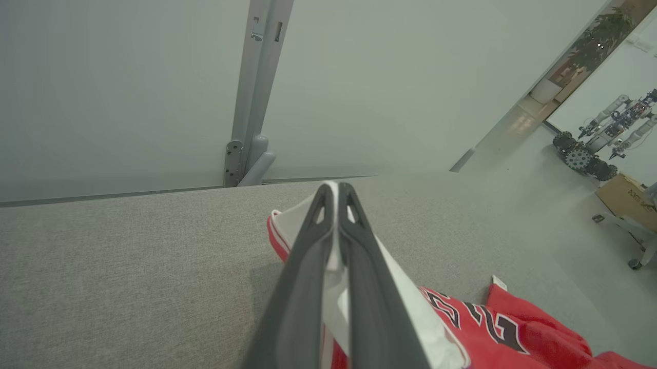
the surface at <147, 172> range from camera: 20.9 in
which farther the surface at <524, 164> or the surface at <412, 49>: the surface at <524, 164>
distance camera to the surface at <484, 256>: 15.6 in
